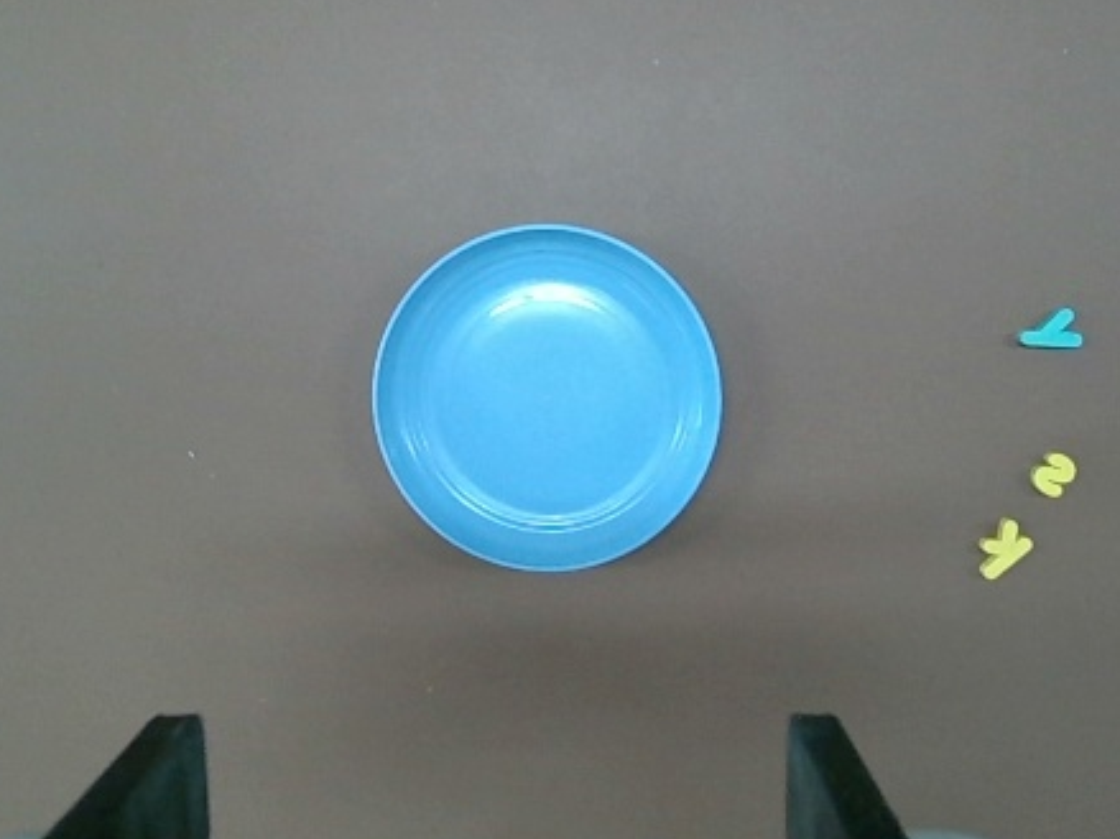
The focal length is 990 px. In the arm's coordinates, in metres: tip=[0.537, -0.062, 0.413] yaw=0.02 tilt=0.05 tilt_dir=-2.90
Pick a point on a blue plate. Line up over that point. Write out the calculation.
Blue plate: at (544, 378)
Where the gripper would land: (581, 399)
Gap right in the picture ≈ -0.022 m
Gap up in the picture ≈ 0.012 m
Picture right, in the arm's axes = (cos(yaw), sin(yaw)) = (cos(0.02), sin(0.02)) = (1.000, 0.020)
Picture up, in the arm's axes = (-sin(yaw), cos(yaw)) = (-0.020, 1.000)
Move = gap right × picture right + gap up × picture up = -0.022 × (1.000, 0.020) + 0.012 × (-0.020, 1.000) = (-0.022, 0.012) m
New position = tip + move = (0.537, -0.062) + (-0.022, 0.012) = (0.515, -0.050) m
Length of the move = √((-0.022)² + 0.012²) = 0.025 m
Lined up already (within 0.02 m)? 0.025 ≥ 0.02, so no
